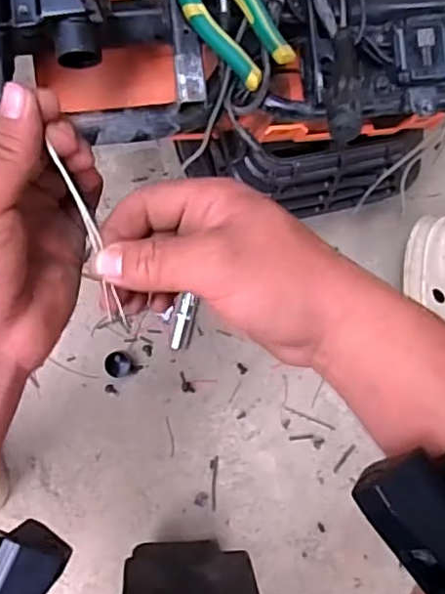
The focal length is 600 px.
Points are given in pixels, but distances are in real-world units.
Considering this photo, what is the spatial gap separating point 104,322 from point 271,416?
27.4 centimetres

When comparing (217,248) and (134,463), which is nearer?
(217,248)

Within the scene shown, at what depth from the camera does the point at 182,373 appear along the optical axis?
84.7 centimetres

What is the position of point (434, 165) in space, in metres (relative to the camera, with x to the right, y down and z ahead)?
(0.301, -0.186, 0.873)

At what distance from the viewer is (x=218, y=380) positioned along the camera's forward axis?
85.0 centimetres

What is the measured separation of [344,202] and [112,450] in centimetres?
46.2

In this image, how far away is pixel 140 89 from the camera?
619mm

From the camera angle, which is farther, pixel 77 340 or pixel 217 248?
pixel 77 340

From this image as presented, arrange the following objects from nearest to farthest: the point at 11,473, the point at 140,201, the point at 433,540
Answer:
the point at 433,540
the point at 140,201
the point at 11,473

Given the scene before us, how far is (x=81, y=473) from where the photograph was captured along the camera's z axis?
837mm

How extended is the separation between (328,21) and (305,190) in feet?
0.610

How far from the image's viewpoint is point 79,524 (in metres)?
0.827

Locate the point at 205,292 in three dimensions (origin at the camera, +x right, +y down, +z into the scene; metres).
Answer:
(-0.008, -0.002, 0.264)

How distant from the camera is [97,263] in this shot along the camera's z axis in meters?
0.283

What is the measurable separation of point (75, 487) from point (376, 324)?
67.7cm

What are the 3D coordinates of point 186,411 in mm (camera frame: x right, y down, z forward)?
(-51, 163, 846)

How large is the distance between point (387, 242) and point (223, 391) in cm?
31.5

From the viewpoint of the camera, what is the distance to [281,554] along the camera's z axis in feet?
2.862

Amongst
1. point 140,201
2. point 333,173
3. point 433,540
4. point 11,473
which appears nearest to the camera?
point 433,540

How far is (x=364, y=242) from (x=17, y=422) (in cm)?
55.3

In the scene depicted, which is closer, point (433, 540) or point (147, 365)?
point (433, 540)

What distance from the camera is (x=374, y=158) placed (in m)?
0.659

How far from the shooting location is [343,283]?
0.271 m
